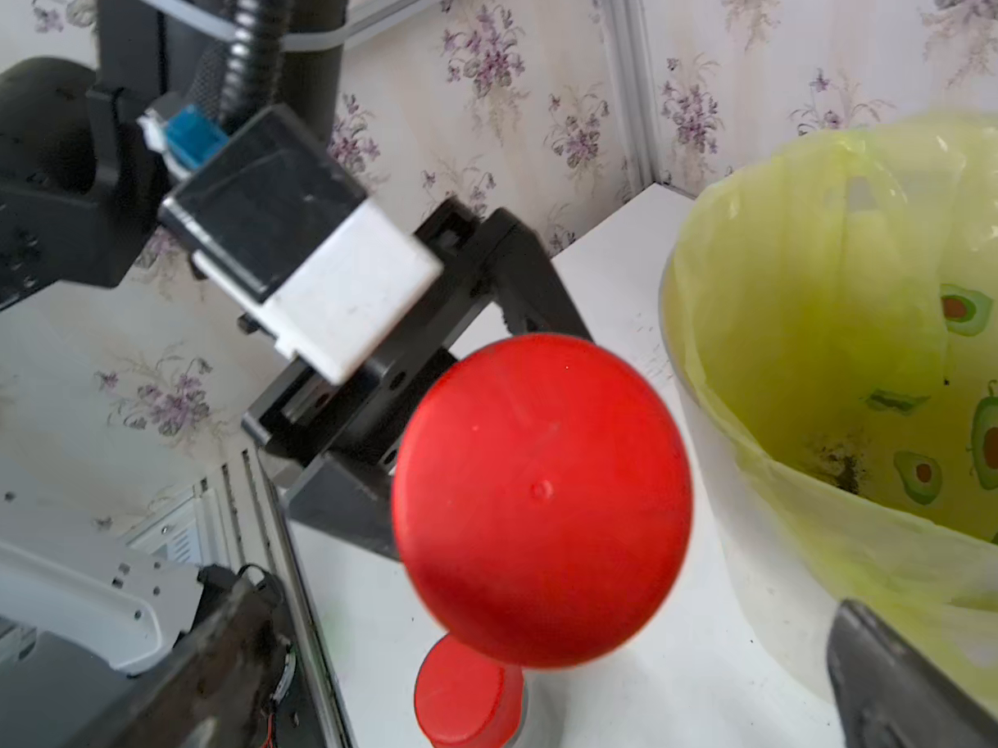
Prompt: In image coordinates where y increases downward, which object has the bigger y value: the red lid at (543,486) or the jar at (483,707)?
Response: the jar

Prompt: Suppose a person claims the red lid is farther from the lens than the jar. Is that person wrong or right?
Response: wrong

